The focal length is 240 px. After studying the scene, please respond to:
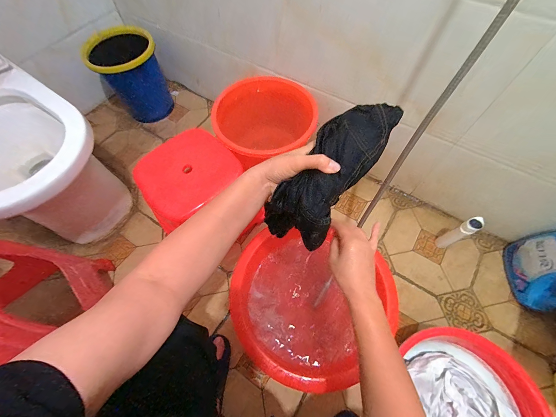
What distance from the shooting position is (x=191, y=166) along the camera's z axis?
2.215 feet

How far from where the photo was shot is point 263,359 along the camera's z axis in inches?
23.45

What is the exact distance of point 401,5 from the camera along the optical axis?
1.755 feet

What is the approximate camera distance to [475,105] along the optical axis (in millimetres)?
573

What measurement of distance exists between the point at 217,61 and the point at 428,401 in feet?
4.361

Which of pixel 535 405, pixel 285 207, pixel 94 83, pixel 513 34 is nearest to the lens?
pixel 285 207

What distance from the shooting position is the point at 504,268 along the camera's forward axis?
2.503 ft

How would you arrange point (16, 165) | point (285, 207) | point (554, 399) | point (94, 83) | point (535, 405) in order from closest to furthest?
point (285, 207) < point (535, 405) < point (554, 399) < point (16, 165) < point (94, 83)

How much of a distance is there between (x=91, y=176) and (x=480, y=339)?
45.15 inches

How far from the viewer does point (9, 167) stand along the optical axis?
71.5 cm

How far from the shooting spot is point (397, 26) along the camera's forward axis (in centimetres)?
56.1

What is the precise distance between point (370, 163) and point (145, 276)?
0.343 metres

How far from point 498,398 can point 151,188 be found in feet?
3.323

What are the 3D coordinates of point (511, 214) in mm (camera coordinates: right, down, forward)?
(699, 17, 725)

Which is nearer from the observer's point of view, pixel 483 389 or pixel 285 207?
pixel 285 207

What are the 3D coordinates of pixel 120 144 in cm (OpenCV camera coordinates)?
(-67.8, -27.6, 104.3)

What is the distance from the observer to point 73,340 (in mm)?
221

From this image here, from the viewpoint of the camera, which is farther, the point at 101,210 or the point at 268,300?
the point at 101,210

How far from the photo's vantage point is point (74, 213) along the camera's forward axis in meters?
0.732

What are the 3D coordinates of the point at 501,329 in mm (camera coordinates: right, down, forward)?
(665, 359, 721)

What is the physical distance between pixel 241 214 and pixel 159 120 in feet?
3.118

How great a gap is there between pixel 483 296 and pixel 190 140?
101.3 centimetres

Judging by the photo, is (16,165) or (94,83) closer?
(16,165)
